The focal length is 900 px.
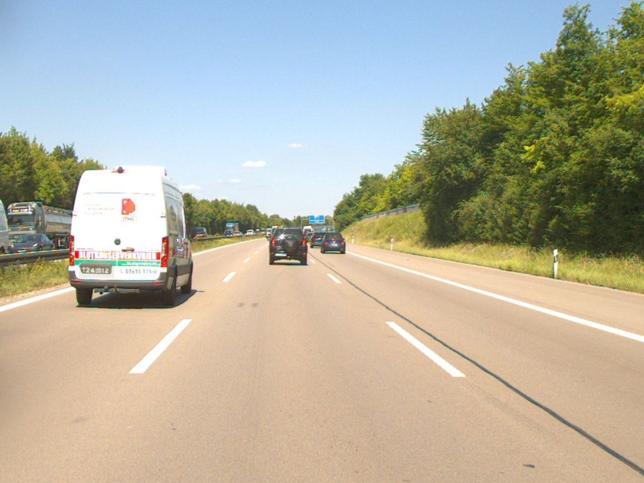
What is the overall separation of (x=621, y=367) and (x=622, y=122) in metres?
25.9

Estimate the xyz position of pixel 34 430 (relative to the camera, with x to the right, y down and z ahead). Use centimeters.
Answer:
(-220, 138, 689)

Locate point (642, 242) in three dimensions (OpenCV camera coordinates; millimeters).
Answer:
(12092, 53, 34587)

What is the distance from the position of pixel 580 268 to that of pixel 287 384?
24596 mm

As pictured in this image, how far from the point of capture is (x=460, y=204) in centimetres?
6245

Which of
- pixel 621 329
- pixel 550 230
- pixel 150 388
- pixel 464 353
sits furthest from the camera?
pixel 550 230

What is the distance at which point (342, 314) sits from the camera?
1691cm

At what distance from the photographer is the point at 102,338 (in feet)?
41.7

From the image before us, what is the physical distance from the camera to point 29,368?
32.4 ft

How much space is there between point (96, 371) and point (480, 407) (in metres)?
4.17

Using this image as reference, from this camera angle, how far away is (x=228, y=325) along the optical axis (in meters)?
14.6

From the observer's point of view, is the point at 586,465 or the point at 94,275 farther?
the point at 94,275

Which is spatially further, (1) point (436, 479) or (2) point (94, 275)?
(2) point (94, 275)

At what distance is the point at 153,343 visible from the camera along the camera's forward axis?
12.2m

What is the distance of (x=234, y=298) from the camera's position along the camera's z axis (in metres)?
20.3

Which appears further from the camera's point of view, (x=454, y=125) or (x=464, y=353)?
(x=454, y=125)

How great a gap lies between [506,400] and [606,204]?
1223 inches

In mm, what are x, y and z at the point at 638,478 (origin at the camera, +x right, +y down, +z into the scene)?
(2001, 1430, 5805)

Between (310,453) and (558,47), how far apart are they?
50937 mm

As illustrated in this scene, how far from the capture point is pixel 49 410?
7.62 meters

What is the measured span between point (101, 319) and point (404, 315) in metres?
5.53

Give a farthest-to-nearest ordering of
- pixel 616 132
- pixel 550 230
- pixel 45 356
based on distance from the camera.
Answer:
pixel 550 230 > pixel 616 132 > pixel 45 356

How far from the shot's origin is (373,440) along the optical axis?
22.1 feet
